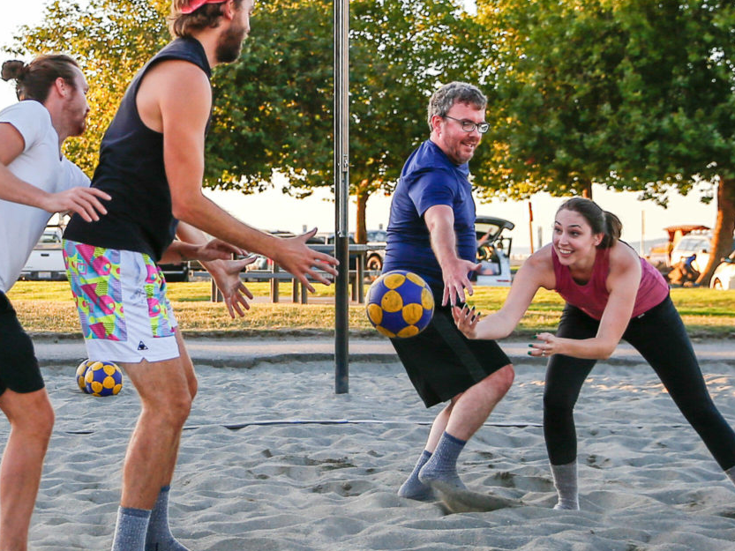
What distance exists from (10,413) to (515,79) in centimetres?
2905

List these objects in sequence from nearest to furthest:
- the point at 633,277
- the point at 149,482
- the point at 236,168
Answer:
the point at 149,482 → the point at 633,277 → the point at 236,168

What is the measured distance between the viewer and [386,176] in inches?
1286

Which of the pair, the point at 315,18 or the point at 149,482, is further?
the point at 315,18

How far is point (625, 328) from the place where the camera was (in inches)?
166

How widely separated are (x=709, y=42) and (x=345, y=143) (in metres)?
22.0

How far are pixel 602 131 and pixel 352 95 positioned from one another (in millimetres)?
7317

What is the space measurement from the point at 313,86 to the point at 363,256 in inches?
379

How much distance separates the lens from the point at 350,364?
10.7 m

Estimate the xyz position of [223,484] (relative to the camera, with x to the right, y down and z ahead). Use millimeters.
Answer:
(-738, 1073, 5150)

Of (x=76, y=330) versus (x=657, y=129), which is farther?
(x=657, y=129)

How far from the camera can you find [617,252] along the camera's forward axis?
4280mm

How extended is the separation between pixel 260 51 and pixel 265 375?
17868mm

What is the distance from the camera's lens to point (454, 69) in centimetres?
3301

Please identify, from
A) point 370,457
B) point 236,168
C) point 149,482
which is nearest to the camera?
point 149,482

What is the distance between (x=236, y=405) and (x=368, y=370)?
266cm

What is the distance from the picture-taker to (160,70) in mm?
3174

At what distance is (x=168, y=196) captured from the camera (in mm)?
3377

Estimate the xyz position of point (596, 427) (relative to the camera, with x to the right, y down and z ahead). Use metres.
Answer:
(1.57, 1.04, 6.93)

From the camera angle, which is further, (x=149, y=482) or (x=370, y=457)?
(x=370, y=457)

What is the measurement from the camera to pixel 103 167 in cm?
336

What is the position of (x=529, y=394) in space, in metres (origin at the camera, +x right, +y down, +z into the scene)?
(1.39, 1.02, 8.61)

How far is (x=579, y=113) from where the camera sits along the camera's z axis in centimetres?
2978
